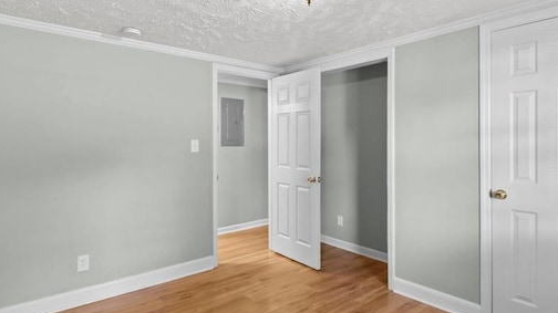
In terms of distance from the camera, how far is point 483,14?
94.9 inches

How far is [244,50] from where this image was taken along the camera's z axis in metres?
3.24

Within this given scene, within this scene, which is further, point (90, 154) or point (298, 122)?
point (298, 122)

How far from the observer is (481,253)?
248 cm

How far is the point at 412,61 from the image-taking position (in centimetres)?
287

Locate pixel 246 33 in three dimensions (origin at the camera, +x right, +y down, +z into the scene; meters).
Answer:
(-0.27, -1.00, 2.76)

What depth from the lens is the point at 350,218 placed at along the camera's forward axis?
4.14 meters

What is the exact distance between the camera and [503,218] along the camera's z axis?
238 cm

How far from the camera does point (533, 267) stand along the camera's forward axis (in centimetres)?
226

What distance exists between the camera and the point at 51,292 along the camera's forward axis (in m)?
2.56

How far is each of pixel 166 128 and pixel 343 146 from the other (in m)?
2.13

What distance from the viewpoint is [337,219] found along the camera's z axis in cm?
430

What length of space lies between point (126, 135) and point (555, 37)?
10.6ft

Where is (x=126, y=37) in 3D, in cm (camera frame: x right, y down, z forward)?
(-128, -100, 282)

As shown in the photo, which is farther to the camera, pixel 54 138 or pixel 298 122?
pixel 298 122

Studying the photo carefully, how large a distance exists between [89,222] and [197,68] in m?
1.75

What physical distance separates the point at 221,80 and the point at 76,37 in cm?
228

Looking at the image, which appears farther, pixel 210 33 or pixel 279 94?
pixel 279 94

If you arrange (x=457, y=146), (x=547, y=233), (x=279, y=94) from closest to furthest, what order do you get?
(x=547, y=233) < (x=457, y=146) < (x=279, y=94)

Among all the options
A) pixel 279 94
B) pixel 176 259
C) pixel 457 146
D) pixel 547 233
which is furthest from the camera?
pixel 279 94

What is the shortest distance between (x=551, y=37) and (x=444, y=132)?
2.84 feet

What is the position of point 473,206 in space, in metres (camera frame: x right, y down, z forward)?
(1.45, 0.37, 2.53)

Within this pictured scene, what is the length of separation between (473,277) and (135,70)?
3237 millimetres
